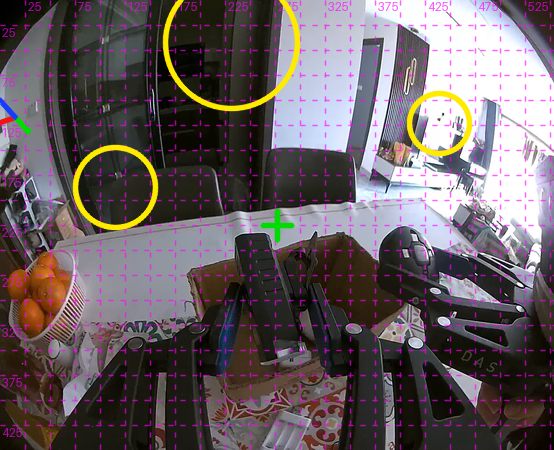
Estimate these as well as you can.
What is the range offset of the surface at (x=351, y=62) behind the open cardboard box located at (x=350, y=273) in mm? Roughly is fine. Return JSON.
{"result_mm": 698}
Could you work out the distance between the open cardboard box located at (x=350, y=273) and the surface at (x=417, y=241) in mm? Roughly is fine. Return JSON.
{"result_mm": 196}
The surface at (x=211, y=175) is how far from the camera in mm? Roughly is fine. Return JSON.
{"result_mm": 568}
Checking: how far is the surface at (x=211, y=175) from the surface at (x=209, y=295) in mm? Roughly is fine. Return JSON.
{"result_mm": 399}
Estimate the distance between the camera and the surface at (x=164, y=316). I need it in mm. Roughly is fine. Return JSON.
{"result_mm": 333}
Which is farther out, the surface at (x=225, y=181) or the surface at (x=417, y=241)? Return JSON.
{"result": "surface at (x=225, y=181)"}
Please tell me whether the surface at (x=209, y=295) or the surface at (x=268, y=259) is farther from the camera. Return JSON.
{"result": "surface at (x=209, y=295)"}
